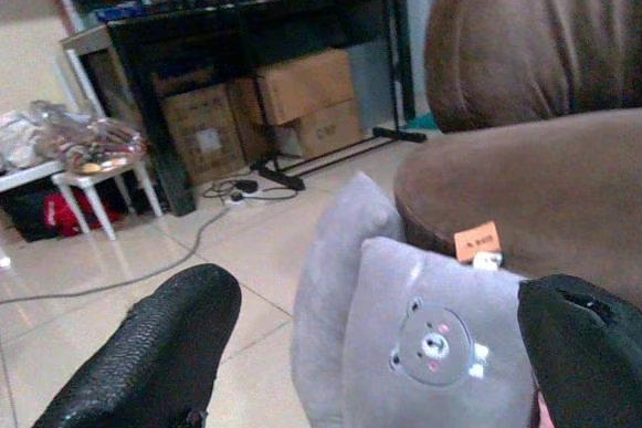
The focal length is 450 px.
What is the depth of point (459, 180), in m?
0.565
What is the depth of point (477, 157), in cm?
59.5
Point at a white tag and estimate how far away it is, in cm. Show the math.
Location: (488, 261)
Edges: (474, 259), (501, 262)
Apparent size = sqrt((501 - 474)^2 + (262 - 259)^2) = 27 px
Actual size: about 2.7 cm
Distance from the camera = focal length * actual size / apparent size = 450 * 2.7 / 27 = 45.0 cm
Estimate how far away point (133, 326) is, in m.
0.070
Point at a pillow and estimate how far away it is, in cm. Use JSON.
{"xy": [361, 214], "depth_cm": 61.3}
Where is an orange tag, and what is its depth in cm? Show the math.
Location: (480, 239)
Edges: (455, 249), (498, 235)
Apparent size = sqrt((498 - 455)^2 + (249 - 235)^2) = 45 px
Actual size: about 4.6 cm
Distance from the camera = focal length * actual size / apparent size = 450 * 4.6 / 45 = 46.0 cm
